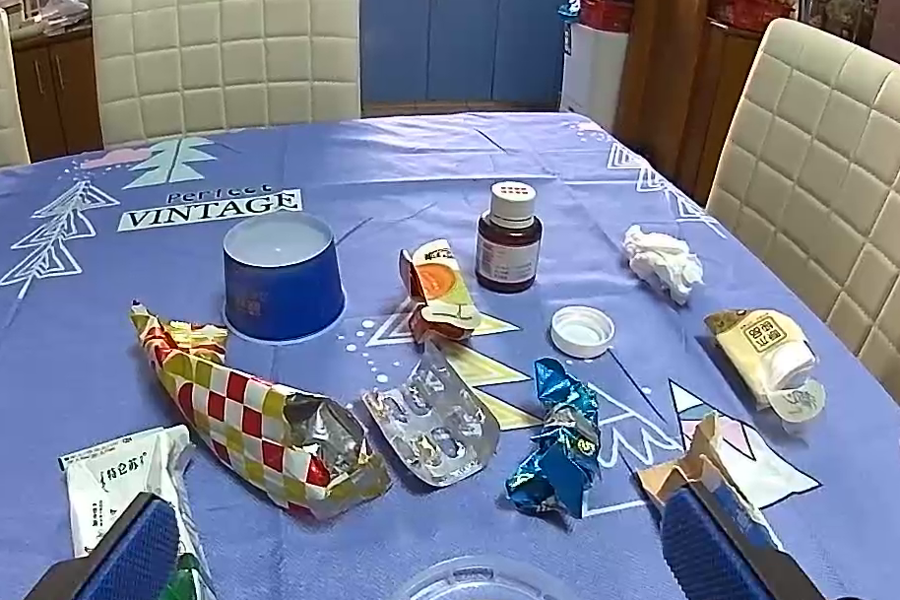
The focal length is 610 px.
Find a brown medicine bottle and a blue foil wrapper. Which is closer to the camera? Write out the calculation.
Brown medicine bottle: at (509, 232), depth ≈ 39.8 cm
Blue foil wrapper: at (558, 471), depth ≈ 26.3 cm
Depths: 26.3 < 39.8
Answer: blue foil wrapper
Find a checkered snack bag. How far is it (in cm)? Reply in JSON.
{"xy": [296, 444], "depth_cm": 25.7}
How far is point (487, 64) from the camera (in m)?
3.158
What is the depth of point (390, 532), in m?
0.267
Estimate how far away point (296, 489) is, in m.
0.258
